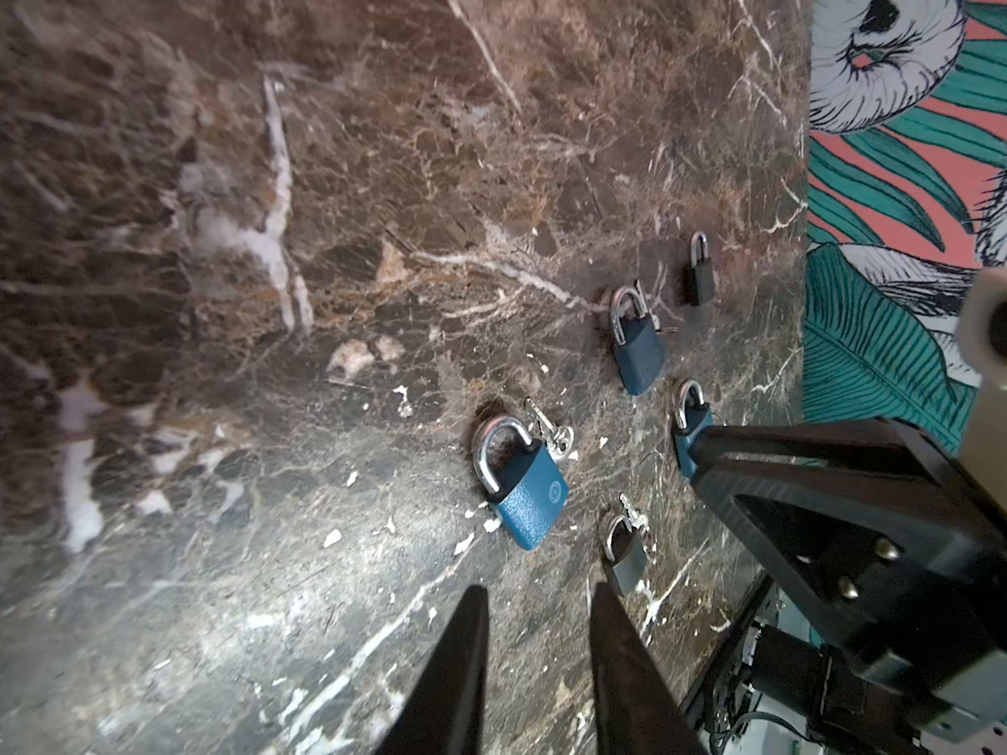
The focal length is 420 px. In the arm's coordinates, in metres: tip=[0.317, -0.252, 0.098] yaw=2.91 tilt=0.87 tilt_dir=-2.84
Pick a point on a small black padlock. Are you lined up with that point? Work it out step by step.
Small black padlock: pixel (624, 538)
Where the gripper would land if lowered straight down: (357, 501)
Gap right in the picture ~ 0.169 m
Gap up in the picture ~ -0.068 m
Picture right, in the arm's axes = (cos(yaw), sin(yaw)) = (cos(2.91), sin(2.91)) = (-0.973, 0.230)
Picture up, in the arm's axes = (-sin(yaw), cos(yaw)) = (-0.230, -0.973)
Move = gap right * picture right + gap up * picture up = 0.169 * (-0.973, 0.230) + (-0.068) * (-0.230, -0.973) = (-0.149, 0.105) m
New position = tip + move = (0.317, -0.252) + (-0.149, 0.105) = (0.168, -0.147) m
Distance to move = sqrt((-0.149)**2 + 0.105**2) = 0.182 m
Lined up (within 0.02 m)? 0.182 >= 0.02, so no
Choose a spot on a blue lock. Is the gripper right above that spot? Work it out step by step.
Blue lock: pixel (691, 415)
Where the gripper would land if lowered straight down: (357, 501)
Gap right in the picture ~ 0.259 m
Gap up in the picture ~ -0.004 m
Picture right, in the arm's axes = (cos(yaw), sin(yaw)) = (cos(2.91), sin(2.91)) = (-0.973, 0.230)
Picture up, in the arm's axes = (-sin(yaw), cos(yaw)) = (-0.230, -0.973)
Move = gap right * picture right + gap up * picture up = 0.259 * (-0.973, 0.230) + (-0.004) * (-0.230, -0.973) = (-0.251, 0.063) m
New position = tip + move = (0.317, -0.252) + (-0.251, 0.063) = (0.066, -0.189) m
Distance to move = sqrt((-0.251)**2 + 0.063**2) = 0.259 m
Lined up (within 0.02 m)? 0.259 >= 0.02, so no
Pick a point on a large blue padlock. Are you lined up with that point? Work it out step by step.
Large blue padlock: pixel (527, 489)
Where the gripper would land if lowered straight down: (357, 501)
Gap right in the picture ~ 0.073 m
Gap up in the picture ~ -0.010 m (as if seen from straight overhead; perspective puts the point's pixel above the landing spot)
Picture right, in the arm's axes = (cos(yaw), sin(yaw)) = (cos(2.91), sin(2.91)) = (-0.973, 0.230)
Picture up, in the arm's axes = (-sin(yaw), cos(yaw)) = (-0.230, -0.973)
Move = gap right * picture right + gap up * picture up = 0.073 * (-0.973, 0.230) + (-0.010) * (-0.230, -0.973) = (-0.069, 0.027) m
New position = tip + move = (0.317, -0.252) + (-0.069, 0.027) = (0.248, -0.225) m
Distance to move = sqrt((-0.069)**2 + 0.027**2) = 0.074 m
Lined up (within 0.02 m)? 0.074 >= 0.02, so no
